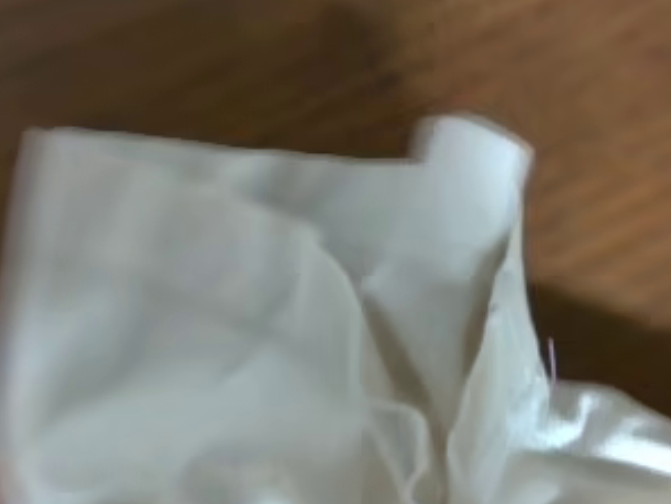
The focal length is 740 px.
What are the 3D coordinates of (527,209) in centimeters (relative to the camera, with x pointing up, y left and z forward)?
(0.9, -4.0, 15.1)

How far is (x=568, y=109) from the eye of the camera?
15.3cm

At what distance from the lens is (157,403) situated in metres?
0.15

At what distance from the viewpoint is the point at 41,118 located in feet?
0.51

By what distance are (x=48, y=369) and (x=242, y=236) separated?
46mm

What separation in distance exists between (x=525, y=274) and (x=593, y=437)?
3.7 centimetres

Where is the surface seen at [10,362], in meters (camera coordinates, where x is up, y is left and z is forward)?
(-0.022, 0.062, 0.151)

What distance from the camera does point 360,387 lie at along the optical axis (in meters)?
0.15

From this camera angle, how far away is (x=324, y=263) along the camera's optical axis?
0.496 ft

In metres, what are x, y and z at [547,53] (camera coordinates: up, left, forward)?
(0.042, -0.045, 0.154)

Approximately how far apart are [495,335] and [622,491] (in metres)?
0.04

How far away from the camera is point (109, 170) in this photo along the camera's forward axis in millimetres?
153

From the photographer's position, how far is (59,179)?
0.503 feet

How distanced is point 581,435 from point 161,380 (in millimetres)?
86

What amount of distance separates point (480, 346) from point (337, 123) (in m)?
0.05

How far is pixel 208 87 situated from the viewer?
0.506 ft

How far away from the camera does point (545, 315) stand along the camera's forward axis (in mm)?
149

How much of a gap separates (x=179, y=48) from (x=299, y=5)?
0.03 metres
